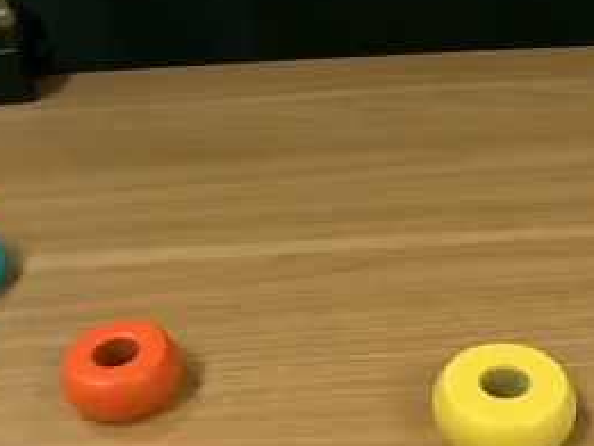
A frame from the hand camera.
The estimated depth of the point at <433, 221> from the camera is 425 millimeters.
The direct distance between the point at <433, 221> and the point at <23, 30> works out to 328 millimeters.
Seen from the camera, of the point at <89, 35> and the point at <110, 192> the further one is the point at <89, 35>.
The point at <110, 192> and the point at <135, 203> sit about 22 millimeters from each other.
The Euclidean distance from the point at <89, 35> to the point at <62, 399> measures 465 millimeters.
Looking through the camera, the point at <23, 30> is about 611 millimeters away.
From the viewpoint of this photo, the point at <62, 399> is 342 millimeters away.
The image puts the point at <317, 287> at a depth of 388 millimeters.
